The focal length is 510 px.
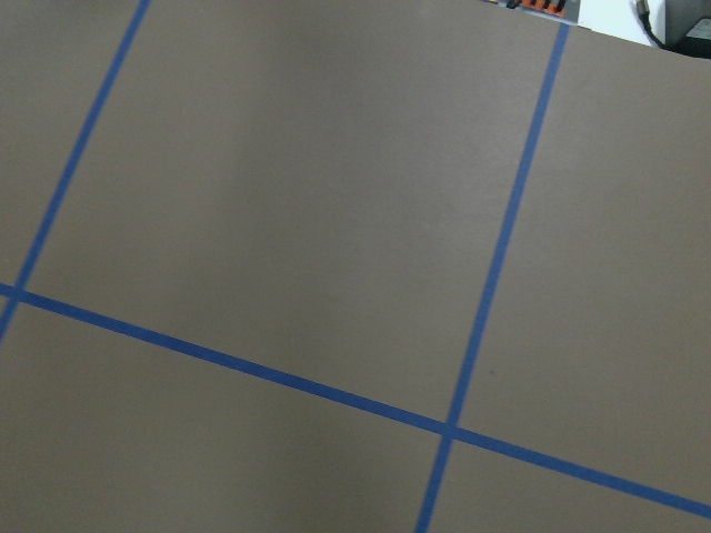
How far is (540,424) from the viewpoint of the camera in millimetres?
428

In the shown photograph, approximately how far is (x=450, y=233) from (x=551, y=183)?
10.5 cm

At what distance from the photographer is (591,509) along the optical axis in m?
0.416

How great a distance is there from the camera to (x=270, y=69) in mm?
491

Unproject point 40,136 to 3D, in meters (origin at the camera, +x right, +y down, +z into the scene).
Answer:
(-0.295, -0.120, 0.478)

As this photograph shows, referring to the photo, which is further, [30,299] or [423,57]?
[423,57]

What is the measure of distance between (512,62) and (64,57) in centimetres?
43.1

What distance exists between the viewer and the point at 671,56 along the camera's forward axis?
493 millimetres

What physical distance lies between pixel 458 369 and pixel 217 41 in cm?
38.2

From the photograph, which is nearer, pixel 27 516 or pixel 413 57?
pixel 27 516

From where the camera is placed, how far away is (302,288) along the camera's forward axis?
1.478ft

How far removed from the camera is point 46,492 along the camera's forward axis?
1.371ft

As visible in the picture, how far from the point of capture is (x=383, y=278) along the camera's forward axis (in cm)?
45.2

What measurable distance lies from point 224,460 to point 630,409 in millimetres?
341

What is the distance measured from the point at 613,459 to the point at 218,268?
1.217ft

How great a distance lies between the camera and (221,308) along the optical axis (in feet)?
1.467

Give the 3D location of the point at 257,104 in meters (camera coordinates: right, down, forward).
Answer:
(-0.094, -0.151, 0.484)

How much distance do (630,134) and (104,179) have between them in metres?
0.487

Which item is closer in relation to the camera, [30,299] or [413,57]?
[30,299]

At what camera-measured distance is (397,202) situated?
46.5 cm

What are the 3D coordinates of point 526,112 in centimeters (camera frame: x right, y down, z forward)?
(15.9, -14.3, 48.2)
